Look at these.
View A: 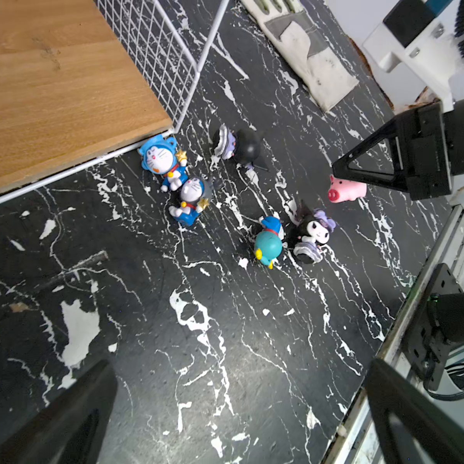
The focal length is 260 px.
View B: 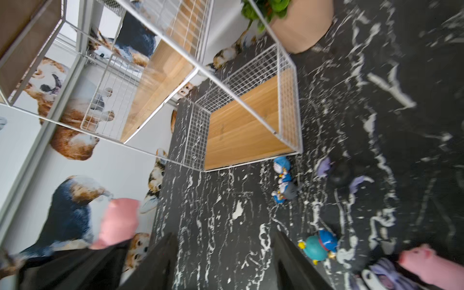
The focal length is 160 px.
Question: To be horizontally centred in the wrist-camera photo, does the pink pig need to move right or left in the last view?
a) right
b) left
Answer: a

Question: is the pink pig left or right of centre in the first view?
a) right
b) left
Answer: a

